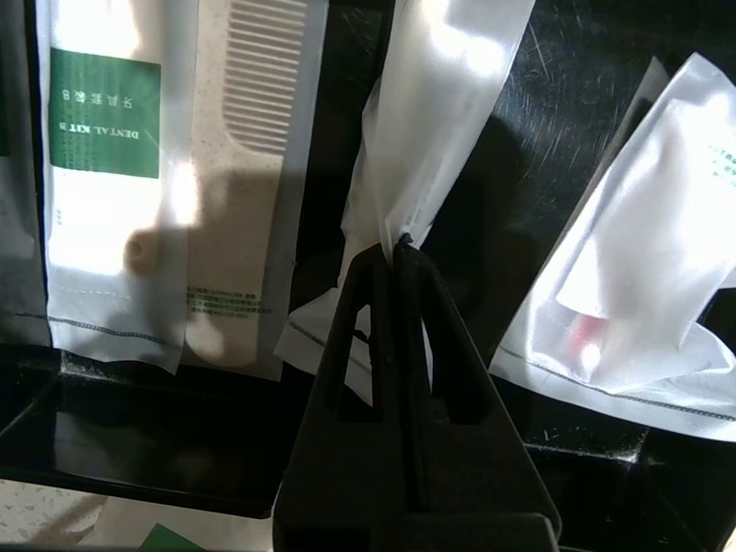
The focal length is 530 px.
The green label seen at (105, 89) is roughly 3 centimeters across.
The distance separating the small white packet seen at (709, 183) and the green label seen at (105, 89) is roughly 14 centimeters.
